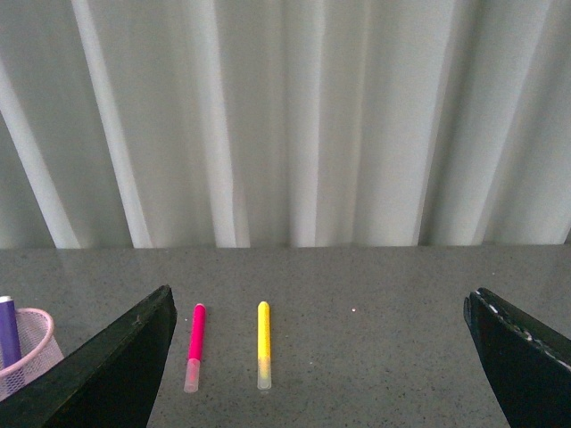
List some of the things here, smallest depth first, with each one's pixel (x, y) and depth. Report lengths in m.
pink mesh basket: [40, 351]; 0.320 m
purple marker: [10, 344]; 0.343 m
yellow marker: [264, 353]; 0.429 m
pink marker: [199, 316]; 0.478 m

